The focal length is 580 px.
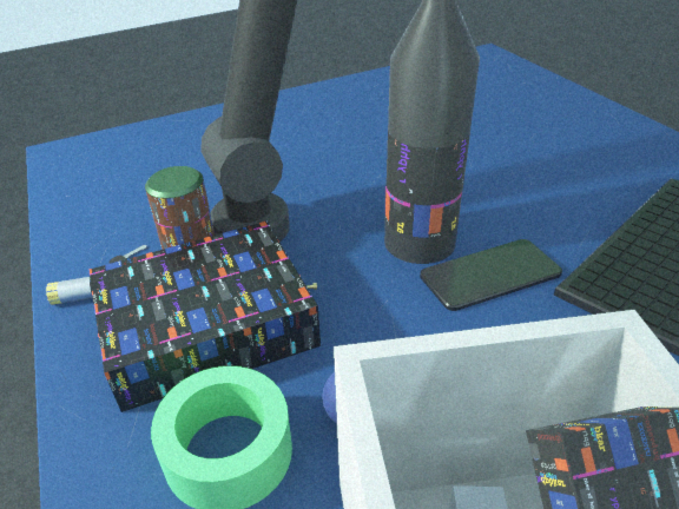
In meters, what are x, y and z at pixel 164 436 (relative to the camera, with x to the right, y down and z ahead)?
(-0.144, 0.150, 0.463)

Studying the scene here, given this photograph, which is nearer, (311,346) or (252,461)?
(252,461)

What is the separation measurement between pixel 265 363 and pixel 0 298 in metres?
1.74

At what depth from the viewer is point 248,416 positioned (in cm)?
53.2

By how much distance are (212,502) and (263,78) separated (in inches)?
16.76

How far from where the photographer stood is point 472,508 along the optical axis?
42.4 centimetres

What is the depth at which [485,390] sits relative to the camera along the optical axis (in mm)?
405

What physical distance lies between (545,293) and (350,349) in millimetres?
362

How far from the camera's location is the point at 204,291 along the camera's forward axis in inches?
23.04

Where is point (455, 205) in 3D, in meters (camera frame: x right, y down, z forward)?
(0.131, -0.055, 0.671)

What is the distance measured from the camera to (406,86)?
1.906 feet

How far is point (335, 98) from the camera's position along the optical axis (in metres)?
1.09

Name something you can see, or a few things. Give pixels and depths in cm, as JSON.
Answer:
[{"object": "box", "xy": [626, 508], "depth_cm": 28.8}, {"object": "can", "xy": [179, 205], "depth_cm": 62.8}, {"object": "phone", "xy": [489, 275], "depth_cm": 67.4}]

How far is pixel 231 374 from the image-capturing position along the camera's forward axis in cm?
51.4

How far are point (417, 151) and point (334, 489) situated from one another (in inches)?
13.53

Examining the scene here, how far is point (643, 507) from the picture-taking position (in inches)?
11.46
